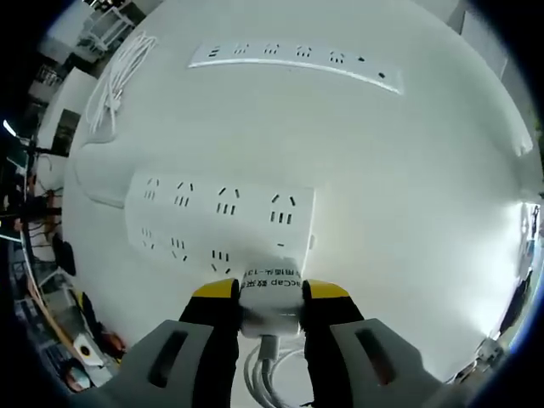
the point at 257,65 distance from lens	194 millimetres
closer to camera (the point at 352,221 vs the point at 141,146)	the point at 352,221
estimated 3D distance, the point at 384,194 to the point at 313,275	123 millimetres
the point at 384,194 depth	175 millimetres
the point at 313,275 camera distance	185 millimetres
